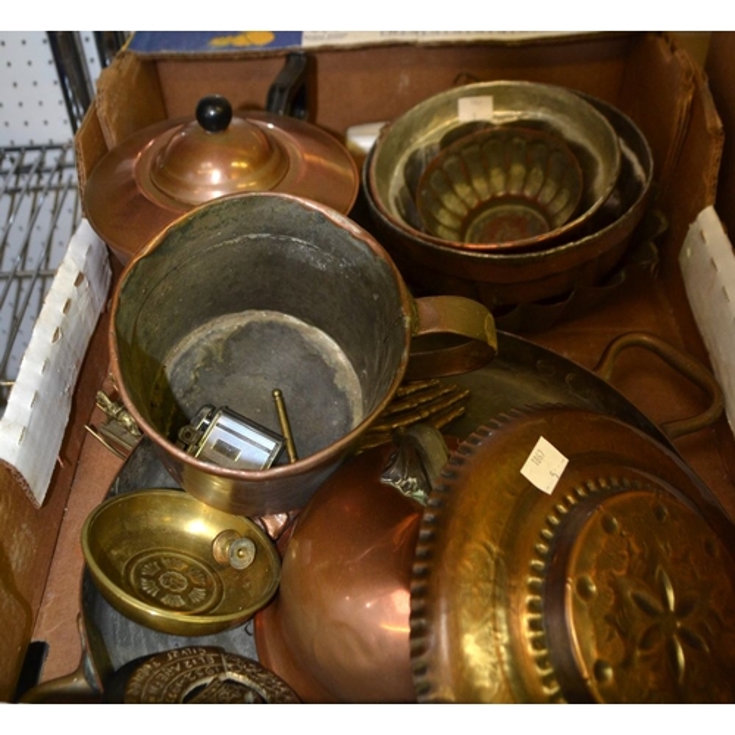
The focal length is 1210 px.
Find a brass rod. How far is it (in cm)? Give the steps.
Location: (285, 425)
Edge pixels: (275, 388), (293, 462)
Size in pixels = √((293 − 275)² + (462 − 388)²) = 76 px
Real size ≈ 4.4 cm
Depth = focal length × real size ÷ size in pixels = 1210 × 4.4 ÷ 76 = 70.1 cm
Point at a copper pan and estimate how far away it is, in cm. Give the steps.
Location: (534, 265)
Edge pixels: (407, 280), (649, 200)
Size in pixels = √((649 − 407)² + (280 − 200)²) = 255 px
Real size ≈ 15.8 cm
Depth = focal length × real size ÷ size in pixels = 1210 × 15.8 ÷ 255 = 75.0 cm
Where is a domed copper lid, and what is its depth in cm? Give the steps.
Location: (210, 169)
Edge pixels: (84, 196), (343, 146)
Size in pixels = √((343 − 84)² + (196 − 146)²) = 264 px
Real size ≈ 16.0 cm
Depth = focal length × real size ÷ size in pixels = 1210 × 16.0 ÷ 264 = 73.3 cm
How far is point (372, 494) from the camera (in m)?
0.621
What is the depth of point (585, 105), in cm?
81.5
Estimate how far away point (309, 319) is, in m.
0.730
